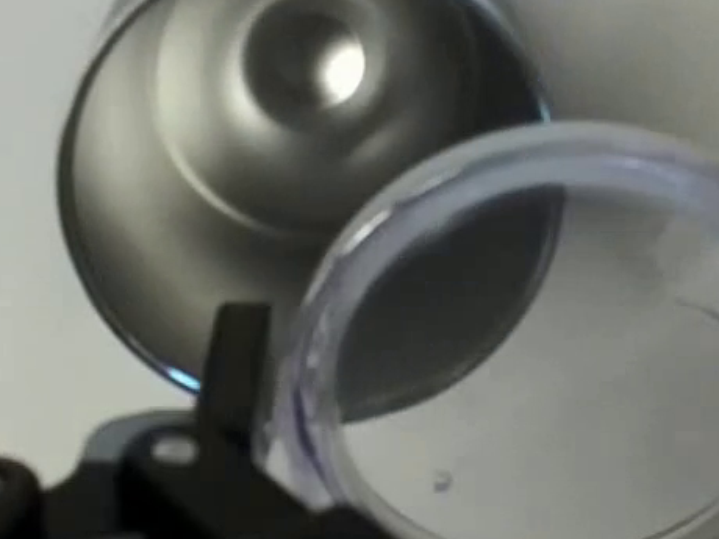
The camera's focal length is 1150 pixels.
Tell me how far it is between the lid at (575,391) and pixel (75,396). I need it in cm.
Answer:
about 13.7 centimetres
the depth at the lid at (575,391)? I need it in cm.
Answer:
about 31.8 centimetres
I want to know how far pixel (280,411) is from the camera. I need it in cm.
Answer:
about 16.4 centimetres
If you stretched a string from pixel (280,411) straight to pixel (333,324), how long would it be? I need it in cm.
Answer:
about 1.5 centimetres
Which is closer to where the photo was taken from, pixel (75,396) or pixel (333,324)?
Answer:
pixel (333,324)
How far would I have to move to get from pixel (707,178) to pixel (421,477) in a straight line? I need it in cm.
Answer:
about 18.6 centimetres
Tell me how far into the scene pixel (707,178) sits, measured from the camera. I need it in cm.
Answer:
about 15.7 centimetres
